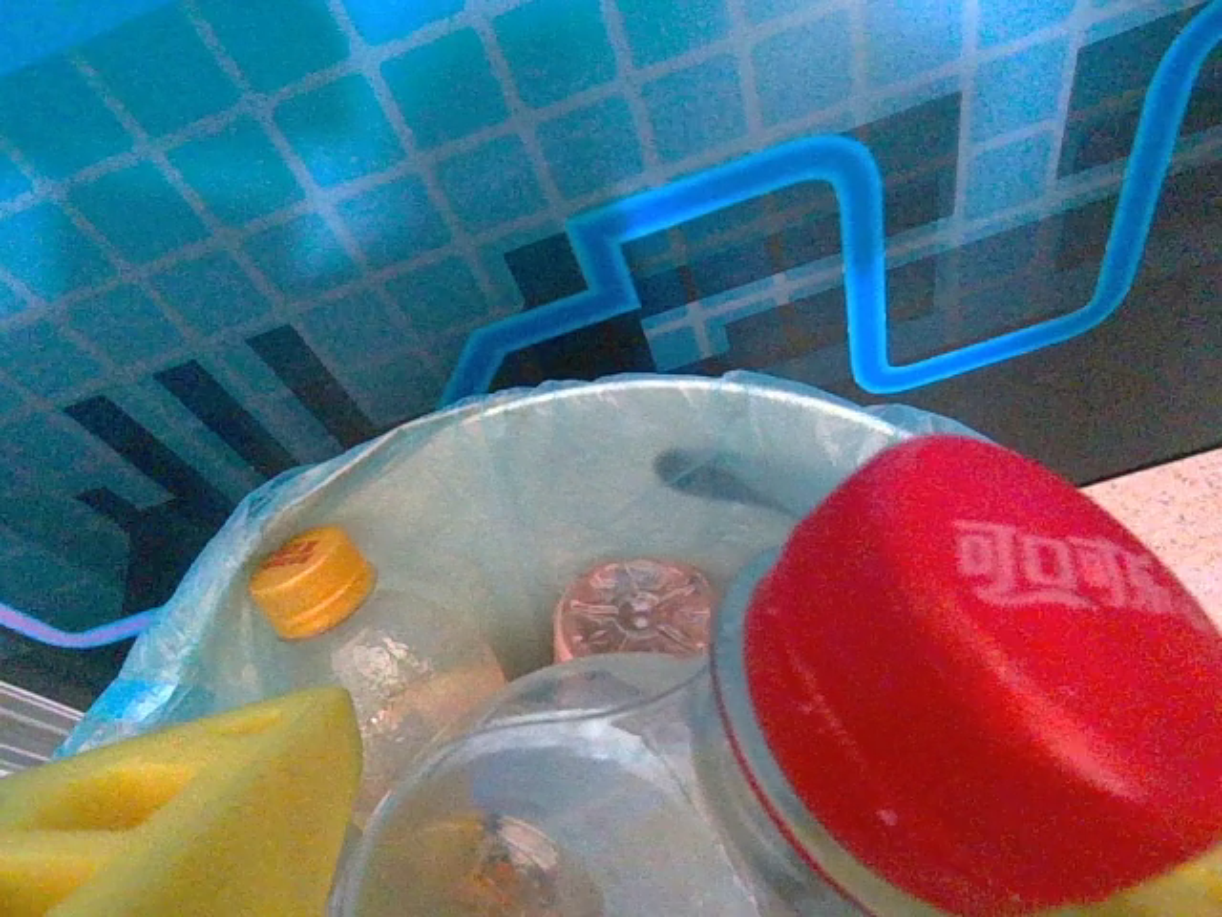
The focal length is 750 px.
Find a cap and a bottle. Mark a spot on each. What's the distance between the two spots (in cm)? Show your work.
Cap: at (316, 581), depth ≈ 19.9 cm
Bottle: at (363, 635), depth ≈ 21.3 cm
Difference in the image plane ≈ 1.9 cm
Depth difference = 21.3 - 19.9 = 1.4 cm
Straight-line distance = sqrt(difference in the image plane^2 + depth difference^2) = sqrt(1.9^2 + 1.4^2) = 2.4 cm
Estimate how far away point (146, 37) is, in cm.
21.0
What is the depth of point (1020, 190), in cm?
29.4
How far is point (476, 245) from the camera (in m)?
0.28
